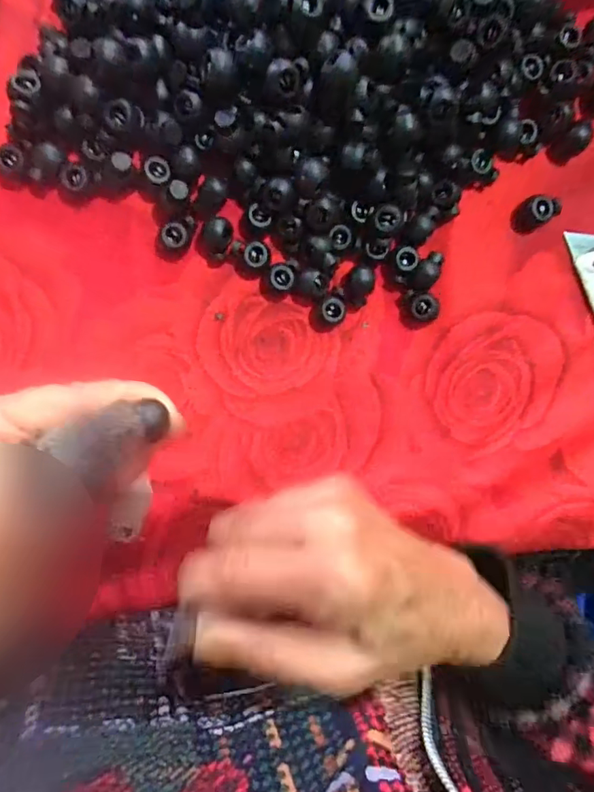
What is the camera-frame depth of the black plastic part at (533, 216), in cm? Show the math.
Opposite edges: (512, 229), (557, 198)
Physical size across the view ≈ 2.7 cm
Size in pixels = sqrt((557 - 512)^2 + (229 - 198)^2) = 55 px
Focal length ≈ 510 px
Depth = focal length * physical size / size in pixels = 510 * 2.7 / 55 = 25.0 cm
